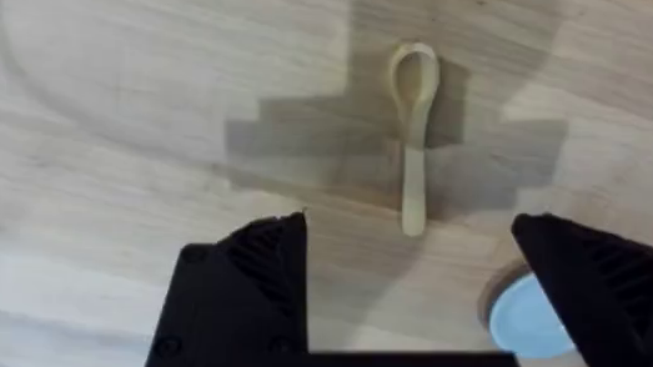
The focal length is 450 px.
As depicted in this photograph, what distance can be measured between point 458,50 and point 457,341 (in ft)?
0.666

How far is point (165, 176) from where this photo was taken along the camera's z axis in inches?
9.80

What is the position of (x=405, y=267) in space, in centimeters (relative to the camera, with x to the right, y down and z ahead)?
(5.0, 5.4, 29.0)

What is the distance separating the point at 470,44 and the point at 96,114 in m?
0.192

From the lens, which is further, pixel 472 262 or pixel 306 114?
pixel 472 262

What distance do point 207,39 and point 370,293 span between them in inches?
7.25

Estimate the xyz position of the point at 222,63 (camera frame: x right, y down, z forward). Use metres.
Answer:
(-0.051, -0.059, 0.224)

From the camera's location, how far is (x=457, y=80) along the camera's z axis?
237 millimetres

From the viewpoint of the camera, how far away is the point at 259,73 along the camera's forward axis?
228mm

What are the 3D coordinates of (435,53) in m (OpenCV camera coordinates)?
(0.054, -0.065, 0.230)

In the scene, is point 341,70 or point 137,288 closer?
point 341,70

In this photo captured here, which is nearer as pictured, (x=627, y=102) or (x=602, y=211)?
(x=627, y=102)

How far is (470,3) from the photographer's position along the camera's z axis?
0.221 m

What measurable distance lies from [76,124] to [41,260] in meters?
0.095

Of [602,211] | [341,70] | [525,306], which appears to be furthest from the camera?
[525,306]

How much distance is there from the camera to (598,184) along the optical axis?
0.272 m

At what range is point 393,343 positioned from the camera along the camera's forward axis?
1.052ft

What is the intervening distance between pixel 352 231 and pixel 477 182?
77 millimetres

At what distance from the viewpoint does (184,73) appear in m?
0.225

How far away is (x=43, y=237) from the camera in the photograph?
10.27 inches

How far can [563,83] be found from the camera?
0.794ft

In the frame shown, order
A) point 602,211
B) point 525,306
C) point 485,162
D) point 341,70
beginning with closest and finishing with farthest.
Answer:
point 341,70 < point 485,162 < point 602,211 < point 525,306

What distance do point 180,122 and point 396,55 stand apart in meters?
0.116
